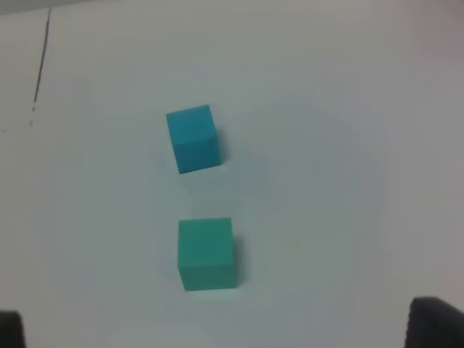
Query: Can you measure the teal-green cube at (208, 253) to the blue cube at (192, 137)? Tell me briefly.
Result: About 11.7 cm.
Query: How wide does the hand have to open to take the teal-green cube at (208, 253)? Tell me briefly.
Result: Somewhere near 4.1 cm.
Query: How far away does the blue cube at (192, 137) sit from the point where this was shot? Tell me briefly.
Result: Roughly 44.1 cm.
